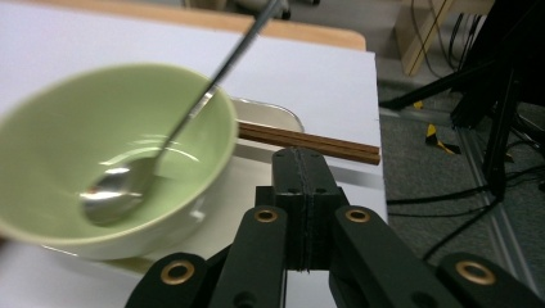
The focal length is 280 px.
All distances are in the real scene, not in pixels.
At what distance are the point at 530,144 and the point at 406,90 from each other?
1.713 ft

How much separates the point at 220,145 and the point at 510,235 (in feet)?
3.491

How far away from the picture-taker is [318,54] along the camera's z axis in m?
0.324

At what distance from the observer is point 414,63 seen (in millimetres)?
1364

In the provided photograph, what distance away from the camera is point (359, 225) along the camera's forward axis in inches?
2.63

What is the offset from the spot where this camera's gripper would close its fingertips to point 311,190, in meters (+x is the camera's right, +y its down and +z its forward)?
(0.003, 0.002, -0.032)

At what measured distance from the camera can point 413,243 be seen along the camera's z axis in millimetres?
826

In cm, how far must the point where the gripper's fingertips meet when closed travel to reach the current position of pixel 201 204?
4.5

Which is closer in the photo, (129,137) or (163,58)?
(129,137)

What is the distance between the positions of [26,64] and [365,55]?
36.7 centimetres

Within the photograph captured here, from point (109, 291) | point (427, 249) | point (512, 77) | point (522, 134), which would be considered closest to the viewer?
point (109, 291)

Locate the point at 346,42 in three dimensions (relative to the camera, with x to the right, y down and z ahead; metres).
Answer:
(0.104, -0.155, 0.384)

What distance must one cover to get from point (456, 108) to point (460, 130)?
9.2 centimetres

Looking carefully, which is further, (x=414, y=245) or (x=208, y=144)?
(x=414, y=245)

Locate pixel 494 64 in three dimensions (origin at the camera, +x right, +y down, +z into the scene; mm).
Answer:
(763, -308, 945)

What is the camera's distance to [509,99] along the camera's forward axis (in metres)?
0.966

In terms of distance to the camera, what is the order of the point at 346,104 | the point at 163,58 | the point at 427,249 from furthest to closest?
the point at 427,249
the point at 163,58
the point at 346,104

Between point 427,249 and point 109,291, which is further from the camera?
point 427,249

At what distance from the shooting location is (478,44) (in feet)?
3.167

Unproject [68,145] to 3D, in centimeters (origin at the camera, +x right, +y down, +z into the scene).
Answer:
(-12.3, -0.6, 16.8)

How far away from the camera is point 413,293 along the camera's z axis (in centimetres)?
4.8

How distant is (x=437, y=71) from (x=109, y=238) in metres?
1.686

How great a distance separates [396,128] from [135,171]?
1149 millimetres

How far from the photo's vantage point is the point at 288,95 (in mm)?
271

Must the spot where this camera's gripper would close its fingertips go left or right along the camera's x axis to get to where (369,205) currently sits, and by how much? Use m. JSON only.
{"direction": "right", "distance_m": 0.059}

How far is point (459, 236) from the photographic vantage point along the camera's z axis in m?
0.847

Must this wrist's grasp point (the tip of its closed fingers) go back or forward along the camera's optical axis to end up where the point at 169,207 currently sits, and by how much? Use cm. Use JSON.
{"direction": "forward", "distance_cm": 6.3}
